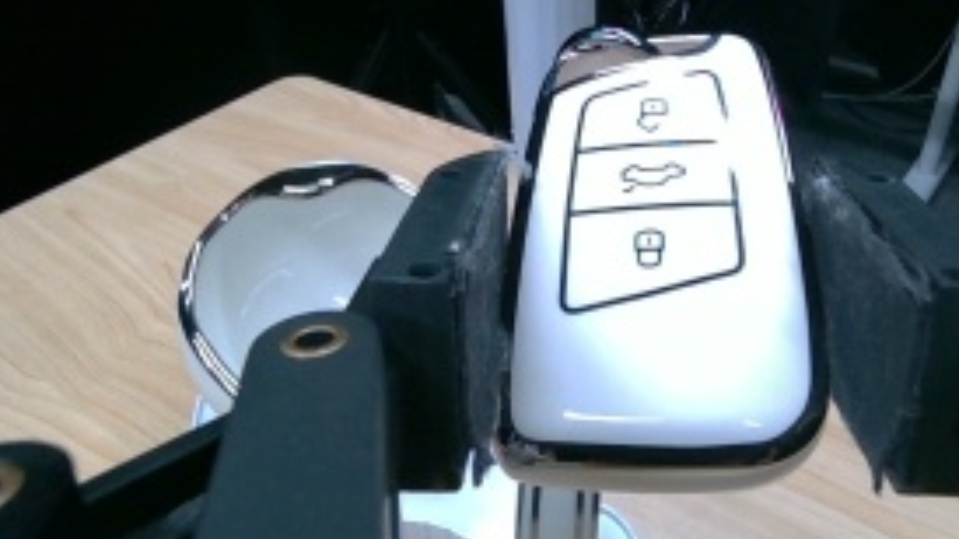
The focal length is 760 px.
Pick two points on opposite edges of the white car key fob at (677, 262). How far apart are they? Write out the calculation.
Physical size ≈ 3.6 cm
Endpoints: (512, 253), (802, 270)
Apparent size = sqrt((802 - 512)^2 + (270 - 253)^2) = 290 px
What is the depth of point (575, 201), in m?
0.10
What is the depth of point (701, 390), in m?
0.09
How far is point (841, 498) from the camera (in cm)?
34.5
